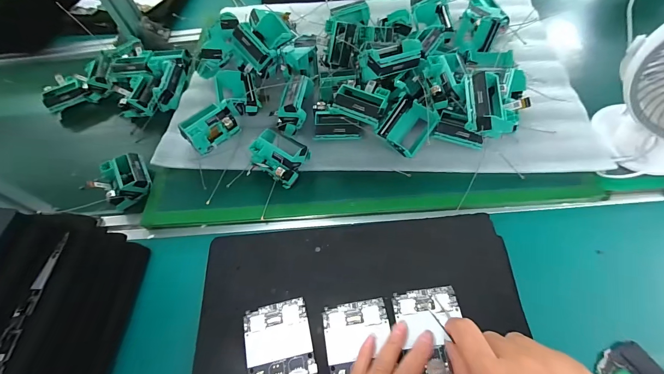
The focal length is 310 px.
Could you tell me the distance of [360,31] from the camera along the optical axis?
471mm

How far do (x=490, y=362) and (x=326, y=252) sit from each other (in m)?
0.197

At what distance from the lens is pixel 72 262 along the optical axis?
296mm

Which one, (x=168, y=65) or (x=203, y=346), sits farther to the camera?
(x=168, y=65)

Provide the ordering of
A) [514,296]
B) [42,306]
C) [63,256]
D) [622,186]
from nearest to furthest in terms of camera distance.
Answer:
[42,306], [63,256], [514,296], [622,186]

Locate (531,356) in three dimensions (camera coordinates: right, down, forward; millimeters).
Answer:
(143, 122, 219)

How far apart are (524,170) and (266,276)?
1.162ft

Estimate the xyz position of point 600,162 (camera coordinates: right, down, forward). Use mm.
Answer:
(346, -32, 392)

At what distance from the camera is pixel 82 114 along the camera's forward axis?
0.542 metres

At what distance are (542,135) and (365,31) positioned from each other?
11.66 inches

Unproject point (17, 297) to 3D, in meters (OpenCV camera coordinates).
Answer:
(-0.254, 0.089, 0.246)

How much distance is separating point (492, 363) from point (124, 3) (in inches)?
30.84

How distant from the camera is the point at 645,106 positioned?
0.332m

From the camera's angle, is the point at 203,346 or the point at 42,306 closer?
the point at 42,306

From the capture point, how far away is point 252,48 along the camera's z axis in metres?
0.453

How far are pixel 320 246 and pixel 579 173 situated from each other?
345 millimetres

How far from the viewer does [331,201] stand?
433 mm

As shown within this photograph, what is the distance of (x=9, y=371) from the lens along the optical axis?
23.8cm

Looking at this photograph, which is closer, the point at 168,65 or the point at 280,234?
the point at 280,234

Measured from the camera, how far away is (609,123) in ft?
1.369

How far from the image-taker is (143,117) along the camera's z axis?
1.748ft

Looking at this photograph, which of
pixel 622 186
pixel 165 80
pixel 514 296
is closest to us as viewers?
pixel 514 296

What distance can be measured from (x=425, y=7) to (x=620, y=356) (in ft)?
1.829
